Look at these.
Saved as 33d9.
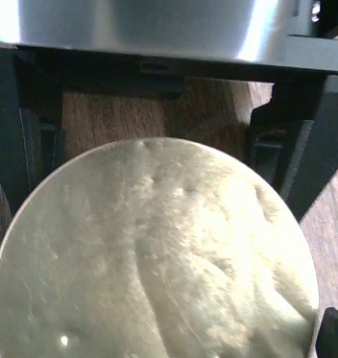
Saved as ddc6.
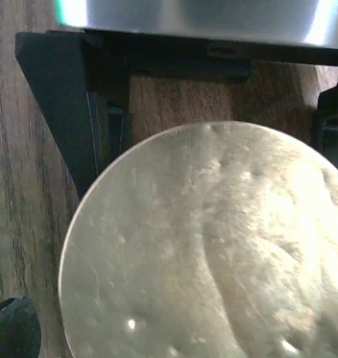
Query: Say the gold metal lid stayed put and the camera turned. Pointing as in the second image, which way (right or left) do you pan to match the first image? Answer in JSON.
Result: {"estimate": "right"}
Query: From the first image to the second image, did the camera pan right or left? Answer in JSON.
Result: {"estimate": "left"}
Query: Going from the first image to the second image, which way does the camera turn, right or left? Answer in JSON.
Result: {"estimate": "left"}
